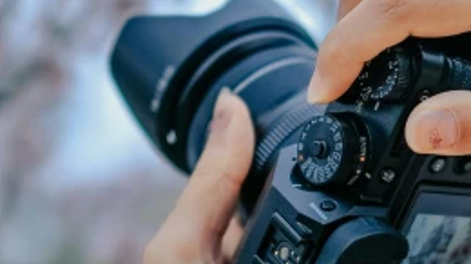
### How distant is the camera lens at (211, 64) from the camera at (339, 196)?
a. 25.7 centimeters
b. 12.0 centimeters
b. 12.0 centimeters

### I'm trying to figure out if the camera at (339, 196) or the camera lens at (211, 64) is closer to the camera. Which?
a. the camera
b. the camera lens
a. the camera

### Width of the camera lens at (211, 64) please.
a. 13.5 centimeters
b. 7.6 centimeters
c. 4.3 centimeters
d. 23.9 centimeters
b. 7.6 centimeters

